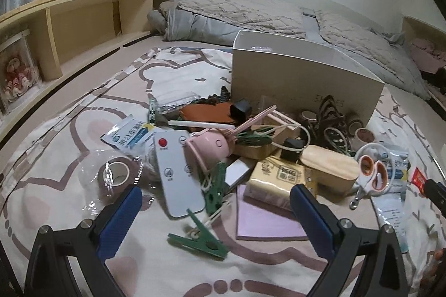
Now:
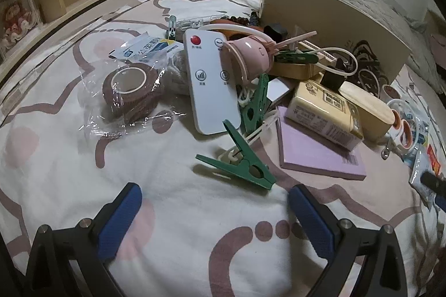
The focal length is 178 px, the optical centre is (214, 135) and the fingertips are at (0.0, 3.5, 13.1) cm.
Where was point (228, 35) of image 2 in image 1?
[192, 129]
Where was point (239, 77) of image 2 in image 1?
[201, 169]
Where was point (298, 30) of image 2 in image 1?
[265, 100]
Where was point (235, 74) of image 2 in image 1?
[198, 166]
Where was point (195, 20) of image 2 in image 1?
[171, 104]
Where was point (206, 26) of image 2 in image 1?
[172, 123]
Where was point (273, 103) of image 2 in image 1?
[232, 185]
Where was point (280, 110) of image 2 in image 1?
[240, 189]
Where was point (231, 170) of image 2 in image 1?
[193, 245]
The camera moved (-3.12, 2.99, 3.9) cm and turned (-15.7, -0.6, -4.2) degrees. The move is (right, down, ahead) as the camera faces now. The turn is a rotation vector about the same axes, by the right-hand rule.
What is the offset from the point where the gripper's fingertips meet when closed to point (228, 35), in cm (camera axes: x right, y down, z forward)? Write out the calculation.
Same point in image 1: (192, 129)
Lens distortion: too large to triangulate
Depth ≈ 14.1 cm
Right of the camera ≈ 1.2 cm
Down from the camera ≈ -8.9 cm
Offset = (right, down, depth) - fingertips = (1.2, -8.9, 14.1) - (0.0, 3.5, 13.1) = (1.2, -12.4, 1.0) cm
If I closed now, would that point be between the fingertips? no
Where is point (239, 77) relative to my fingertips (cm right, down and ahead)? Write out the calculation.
Same point in image 1: (201, 169)
Lens distortion: small
With the camera's turn undone = (201, 169) rotated by (15.7, 0.6, 4.2) degrees = (202, 119)
Shift in y = 119 - 77 = 42 px
Pixels from centre = 119 - 135 = -16 px
Depth = (focal length · move down - pixels from centre · move ahead) / shift = (178 · 2.99 - (-16) · 3.9) / 42 = (532.22 - (-62.4)) / 42 = 594.62 / 42 = 14.2 cm
Right of the camera ≈ 2.1 cm
Down from the camera ≈ -4.8 cm
Offset = (right, down, depth) - fingertips = (2.1, -4.8, 14.2) - (0.0, 3.5, 13.1) = (2.1, -8.3, 1.1) cm
If I closed now, would that point be between the fingertips? no
